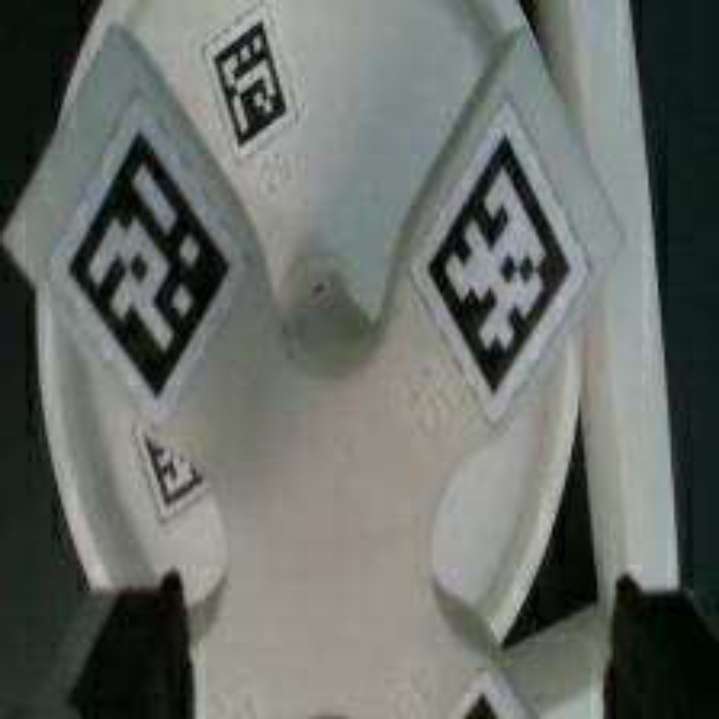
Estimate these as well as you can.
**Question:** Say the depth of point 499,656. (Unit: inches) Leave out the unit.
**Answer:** 4.4

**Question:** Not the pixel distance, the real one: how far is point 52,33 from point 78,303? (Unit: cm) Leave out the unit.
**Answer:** 13.2

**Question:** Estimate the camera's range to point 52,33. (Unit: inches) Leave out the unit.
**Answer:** 7.3

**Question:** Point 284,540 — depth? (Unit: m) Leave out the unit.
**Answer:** 0.097

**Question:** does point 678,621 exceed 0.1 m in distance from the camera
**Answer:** no

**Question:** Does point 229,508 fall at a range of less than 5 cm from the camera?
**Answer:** no

